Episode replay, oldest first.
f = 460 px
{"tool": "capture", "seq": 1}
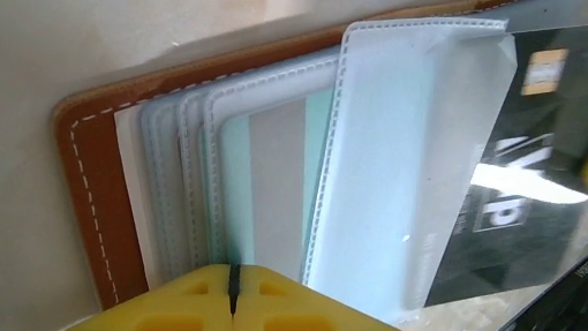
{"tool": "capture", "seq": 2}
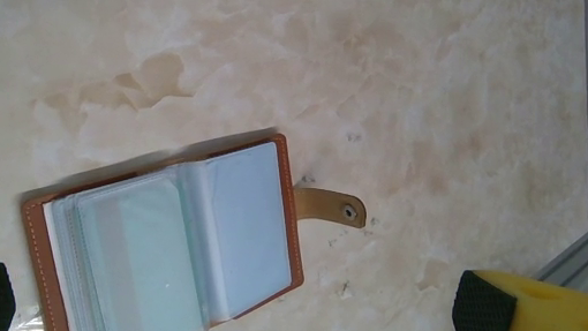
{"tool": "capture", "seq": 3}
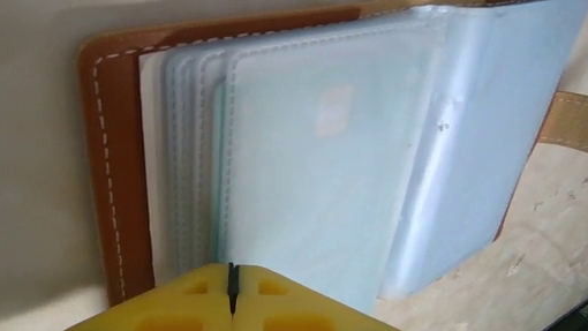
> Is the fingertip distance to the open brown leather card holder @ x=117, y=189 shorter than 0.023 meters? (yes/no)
No
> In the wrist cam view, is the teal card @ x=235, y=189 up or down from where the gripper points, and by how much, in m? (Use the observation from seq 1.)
Up by 0.022 meters
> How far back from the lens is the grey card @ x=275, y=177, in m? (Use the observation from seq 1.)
Around 0.092 meters
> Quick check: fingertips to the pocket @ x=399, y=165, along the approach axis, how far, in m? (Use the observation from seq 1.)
Around 0.024 meters
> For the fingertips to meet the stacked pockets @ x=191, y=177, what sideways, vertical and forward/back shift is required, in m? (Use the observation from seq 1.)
Left by 0.008 meters, up by 0.027 meters, forward by 0.000 meters
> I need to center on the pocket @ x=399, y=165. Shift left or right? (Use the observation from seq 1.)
Right
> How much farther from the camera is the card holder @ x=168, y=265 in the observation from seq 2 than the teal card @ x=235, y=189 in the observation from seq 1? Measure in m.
0.153 meters
